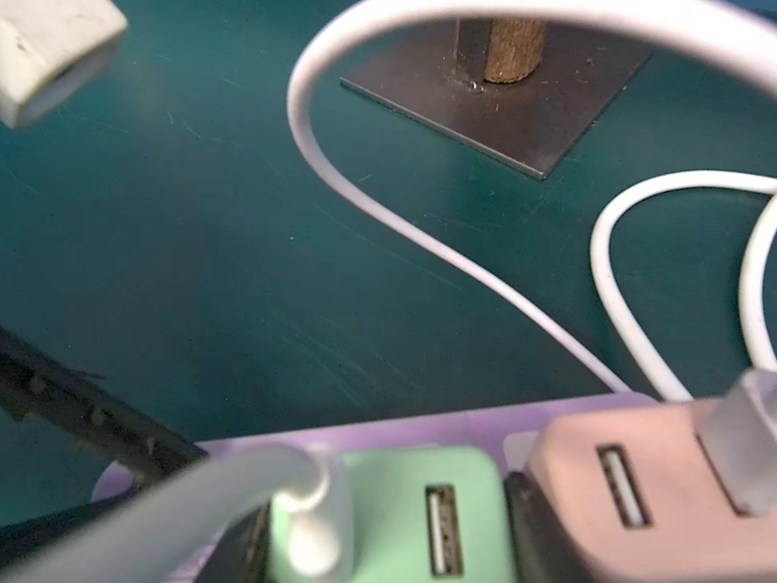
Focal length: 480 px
the metal base plate at pixel 496,112 vert. offset from the gripper's centerline, wrist cam	2.8 cm up
depth at the green adapter at pixel 407,562	7.6 cm
the pink adapter at pixel 666,519 side-to-side offset relative to the gripper	4.2 cm right
gripper lateral delta to the metal base plate at pixel 496,112	5.7 cm right
end effector to the metal base plate at pixel 496,112 axial	20.5 cm
